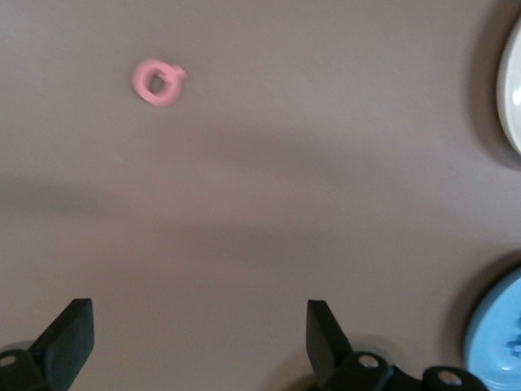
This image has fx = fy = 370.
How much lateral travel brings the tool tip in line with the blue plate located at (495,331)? right 313 mm
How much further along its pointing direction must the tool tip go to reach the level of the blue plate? 231 mm
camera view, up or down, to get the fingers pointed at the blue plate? down
